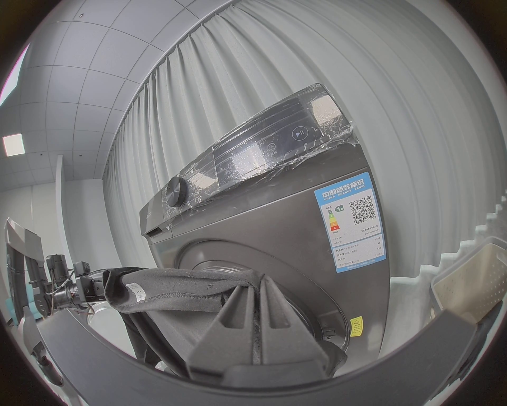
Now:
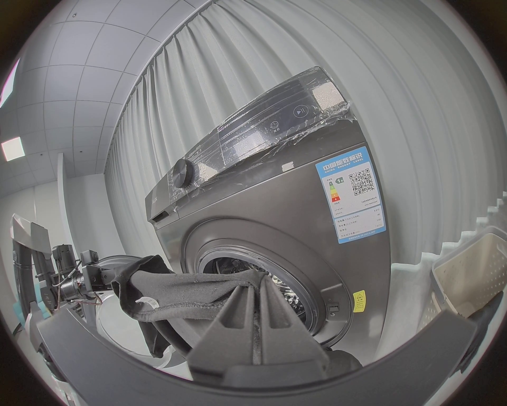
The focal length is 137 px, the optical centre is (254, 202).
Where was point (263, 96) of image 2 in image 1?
[261, 115]
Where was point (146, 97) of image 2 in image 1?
[147, 105]
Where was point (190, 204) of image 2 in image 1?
[184, 223]
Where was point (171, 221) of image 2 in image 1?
[164, 237]
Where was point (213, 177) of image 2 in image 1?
[206, 199]
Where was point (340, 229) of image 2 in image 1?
[339, 258]
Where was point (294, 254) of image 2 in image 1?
[290, 281]
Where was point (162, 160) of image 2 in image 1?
[160, 170]
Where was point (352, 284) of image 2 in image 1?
[349, 311]
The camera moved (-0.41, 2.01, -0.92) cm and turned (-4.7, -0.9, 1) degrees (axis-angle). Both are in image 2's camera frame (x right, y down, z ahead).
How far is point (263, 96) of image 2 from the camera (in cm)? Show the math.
Same point in image 1: (261, 115)
Lens distortion: too large to triangulate
Depth ≈ 16.9 cm
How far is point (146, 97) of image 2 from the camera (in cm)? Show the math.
Same point in image 1: (147, 105)
Lens distortion: too large to triangulate
Depth ≈ 116.4 cm
